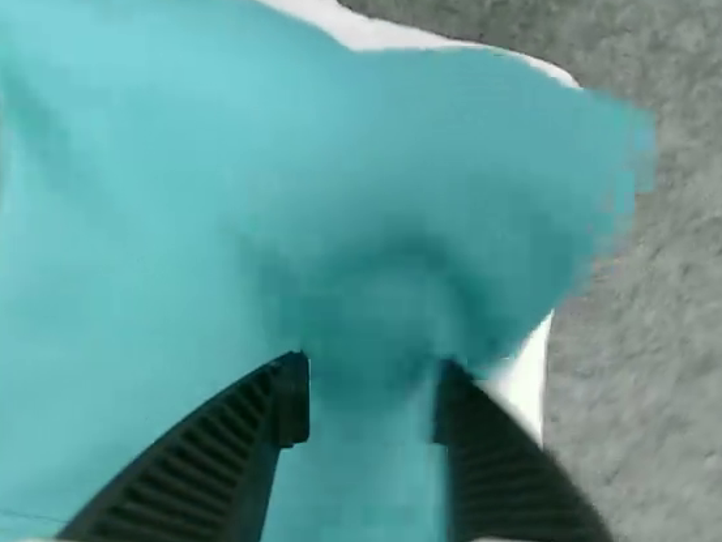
* **deeper of pixel (x=563, y=494) and pixel (x=601, y=439):** pixel (x=601, y=439)
* **lens-to-pixel (x=674, y=209) distance (cm):** 23.1
* **pixel (x=304, y=0) z-depth (cm):** 18.0
* **pixel (x=248, y=409) depth (cm):** 11.3
* **pixel (x=550, y=417) depth value (cm):** 23.2
* **pixel (x=580, y=16) distance from lens (cm):** 21.7
* **dist pixel (x=580, y=16) to pixel (x=248, y=409) (cm):** 18.8
